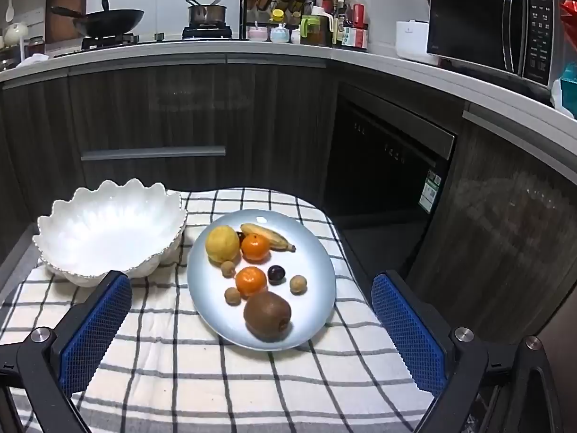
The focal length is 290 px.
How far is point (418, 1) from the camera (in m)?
0.903
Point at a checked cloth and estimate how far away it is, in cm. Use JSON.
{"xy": [174, 400], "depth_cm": 26.1}
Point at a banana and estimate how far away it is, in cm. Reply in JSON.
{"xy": [276, 240], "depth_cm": 50.1}
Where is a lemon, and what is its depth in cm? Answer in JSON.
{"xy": [222, 244], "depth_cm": 45.2}
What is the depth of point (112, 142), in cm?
102.1
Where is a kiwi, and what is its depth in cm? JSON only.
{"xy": [266, 312], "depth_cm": 33.6}
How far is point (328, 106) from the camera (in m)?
1.051
